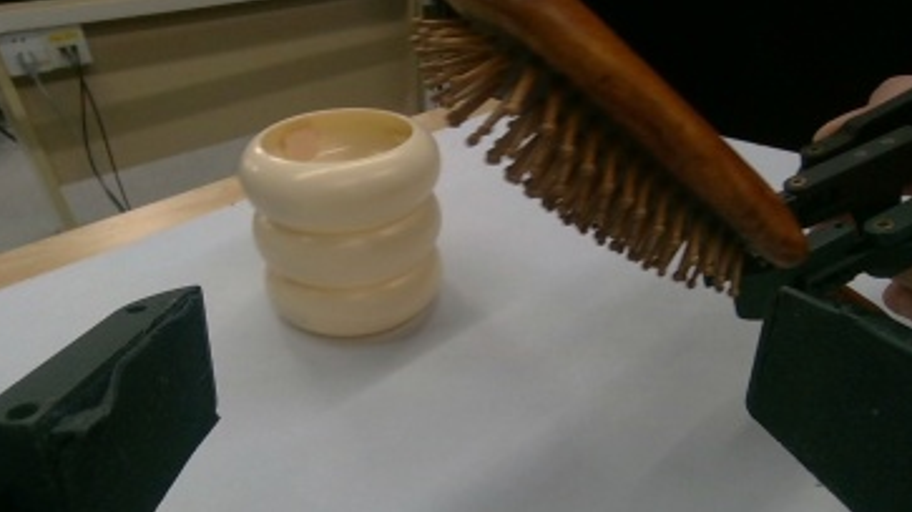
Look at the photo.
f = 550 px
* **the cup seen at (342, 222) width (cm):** 10
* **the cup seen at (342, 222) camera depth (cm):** 25
